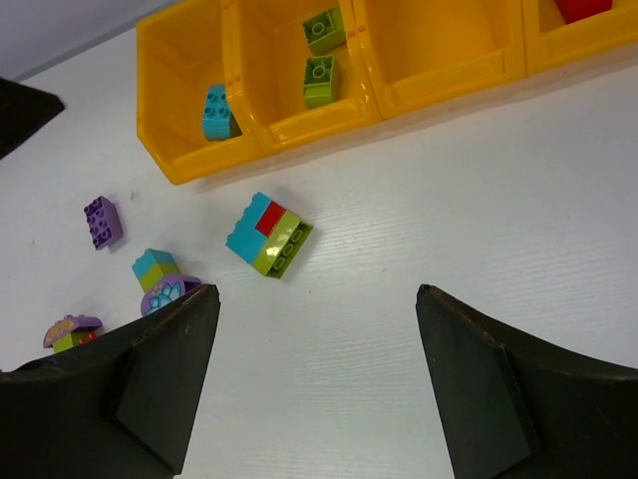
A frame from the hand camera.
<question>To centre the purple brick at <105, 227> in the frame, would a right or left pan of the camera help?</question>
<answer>Left</answer>
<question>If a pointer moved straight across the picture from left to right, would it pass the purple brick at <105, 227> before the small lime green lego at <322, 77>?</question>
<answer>Yes</answer>
